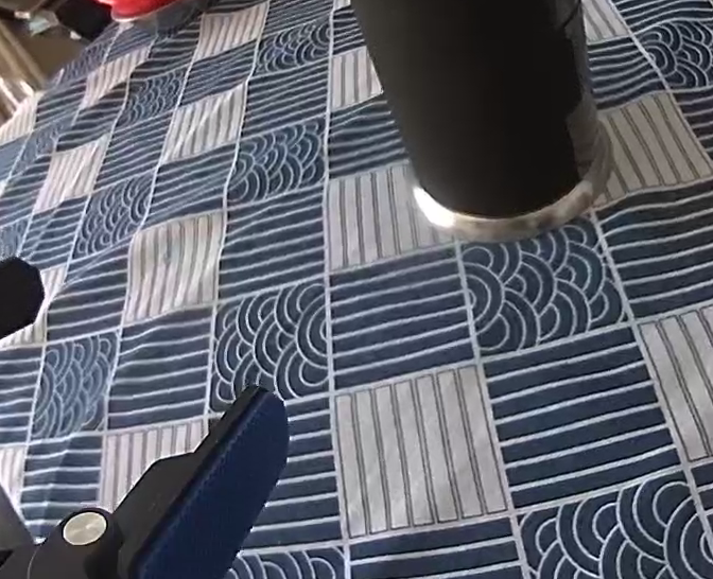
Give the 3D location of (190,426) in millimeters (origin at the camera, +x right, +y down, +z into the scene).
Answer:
(-92, 74, 341)

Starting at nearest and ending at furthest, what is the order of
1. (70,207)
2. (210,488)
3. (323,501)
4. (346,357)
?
(210,488), (323,501), (346,357), (70,207)

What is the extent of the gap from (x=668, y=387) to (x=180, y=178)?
1.213 feet

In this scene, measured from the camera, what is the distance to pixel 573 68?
27.5 centimetres

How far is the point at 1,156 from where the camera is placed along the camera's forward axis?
64.7 cm

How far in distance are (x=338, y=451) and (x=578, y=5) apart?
9.17 inches

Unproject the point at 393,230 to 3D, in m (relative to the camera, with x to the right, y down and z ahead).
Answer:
(0.021, -0.033, 0.370)

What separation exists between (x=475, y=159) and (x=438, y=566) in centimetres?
18.6

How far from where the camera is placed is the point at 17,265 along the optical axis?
0.16 meters

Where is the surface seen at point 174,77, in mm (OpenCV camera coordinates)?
(-183, -193, 590)

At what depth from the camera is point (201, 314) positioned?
1.268 feet

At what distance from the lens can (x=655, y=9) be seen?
0.41 meters

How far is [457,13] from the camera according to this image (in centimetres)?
23.8

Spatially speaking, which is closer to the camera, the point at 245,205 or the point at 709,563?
the point at 709,563

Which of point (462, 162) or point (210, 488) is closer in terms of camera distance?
point (210, 488)

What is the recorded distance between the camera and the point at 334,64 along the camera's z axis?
1.643 ft

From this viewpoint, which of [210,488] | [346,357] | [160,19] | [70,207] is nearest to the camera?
[210,488]

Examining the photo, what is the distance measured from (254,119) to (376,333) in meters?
0.24

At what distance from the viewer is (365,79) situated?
0.47 m

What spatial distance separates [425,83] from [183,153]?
0.28m

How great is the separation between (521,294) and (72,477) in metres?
0.28

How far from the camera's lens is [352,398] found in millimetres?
316
